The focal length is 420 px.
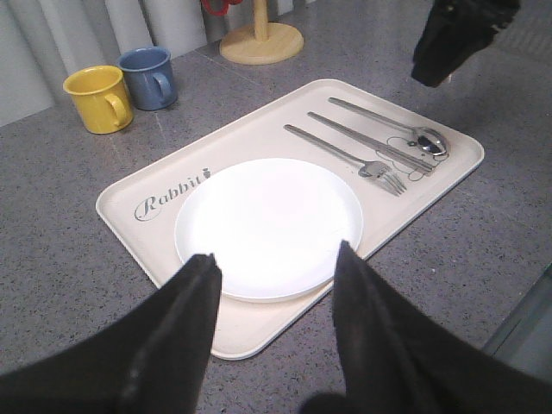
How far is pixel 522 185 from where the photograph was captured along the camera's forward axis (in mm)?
450

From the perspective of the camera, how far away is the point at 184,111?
2.006 feet

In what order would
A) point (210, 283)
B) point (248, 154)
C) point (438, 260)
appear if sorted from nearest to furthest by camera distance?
point (210, 283) < point (438, 260) < point (248, 154)

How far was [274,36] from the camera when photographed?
75.8 cm

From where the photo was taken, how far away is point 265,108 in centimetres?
57.9

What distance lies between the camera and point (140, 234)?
435mm

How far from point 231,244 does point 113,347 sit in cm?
34.0

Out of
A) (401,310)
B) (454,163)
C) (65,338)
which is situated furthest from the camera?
(454,163)

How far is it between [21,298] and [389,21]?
0.728 m

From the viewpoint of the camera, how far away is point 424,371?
6.8cm

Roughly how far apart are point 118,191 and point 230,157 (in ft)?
0.443

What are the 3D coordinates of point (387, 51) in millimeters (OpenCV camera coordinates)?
(183, -226, 703)

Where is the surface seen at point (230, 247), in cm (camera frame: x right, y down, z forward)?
(-4.5, 5.7, 40.8)

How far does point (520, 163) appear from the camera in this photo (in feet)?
1.559

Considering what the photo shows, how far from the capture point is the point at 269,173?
1.555 ft

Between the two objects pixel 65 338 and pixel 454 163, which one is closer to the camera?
pixel 65 338

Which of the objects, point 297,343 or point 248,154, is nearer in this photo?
point 297,343

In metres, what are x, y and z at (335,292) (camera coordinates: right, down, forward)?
(0.018, 0.032, 0.131)

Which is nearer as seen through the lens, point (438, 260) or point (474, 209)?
point (438, 260)

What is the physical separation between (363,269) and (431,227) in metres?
0.336

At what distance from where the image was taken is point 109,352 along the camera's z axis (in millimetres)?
71

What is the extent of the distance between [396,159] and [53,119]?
48.8cm

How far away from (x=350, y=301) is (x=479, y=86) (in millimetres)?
583
